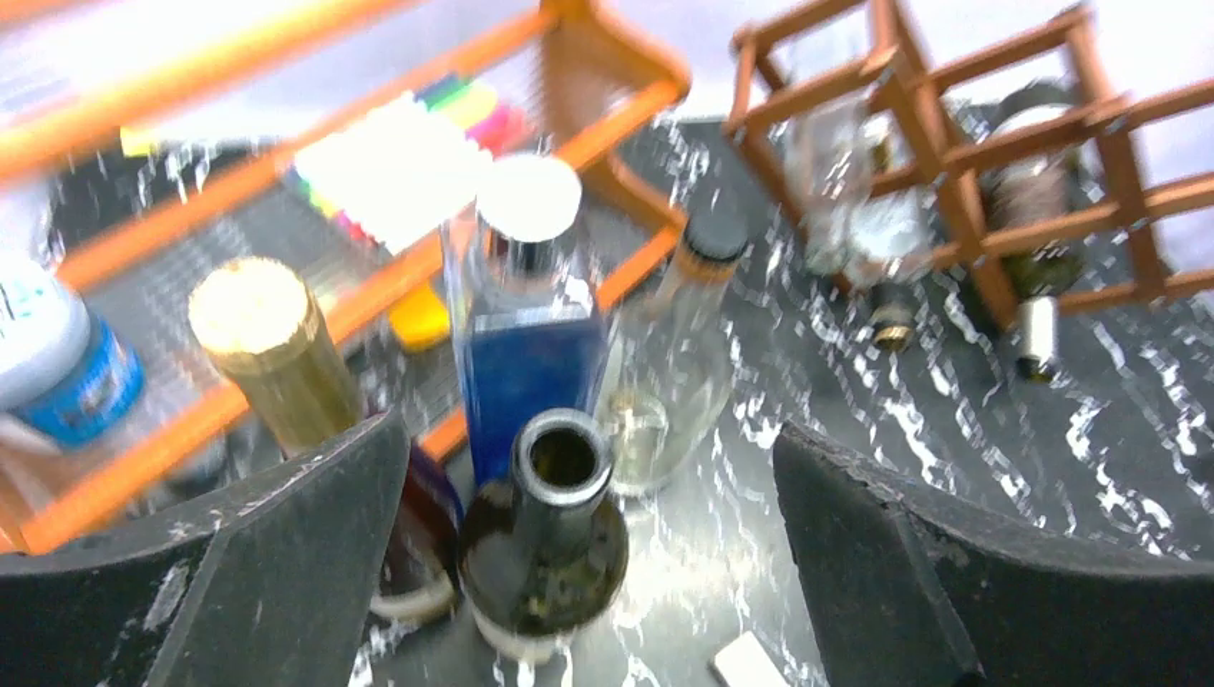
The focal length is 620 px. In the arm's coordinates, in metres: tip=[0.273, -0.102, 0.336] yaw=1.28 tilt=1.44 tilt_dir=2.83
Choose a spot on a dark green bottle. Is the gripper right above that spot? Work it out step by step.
Dark green bottle: at (544, 551)
Spot straight below the gripper: (570, 484)
Offset right in the picture ~ -0.005 m
Offset up in the picture ~ -0.010 m
Picture right, in the arm's axes = (cos(yaw), sin(yaw)) = (cos(1.28), sin(1.28)) = (0.287, 0.958)
Picture up, in the arm's axes = (-sin(yaw), cos(yaw)) = (-0.958, 0.287)
Move = offset right * picture right + offset up * picture up = -0.005 * (0.287, 0.958) + (-0.010) * (-0.958, 0.287) = (0.008, -0.008) m
Target = tip + move = (0.273, -0.102) + (0.008, -0.008) = (0.281, -0.110) m
Distance to move = sqrt(0.008**2 + (-0.008)**2) = 0.011 m
Lined up (within 0.02 m)? 0.011 < 0.02, so yes
